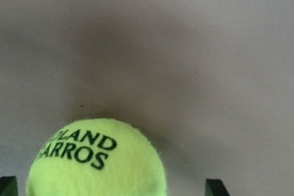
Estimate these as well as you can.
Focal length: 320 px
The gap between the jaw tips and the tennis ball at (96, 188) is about 39 mm.
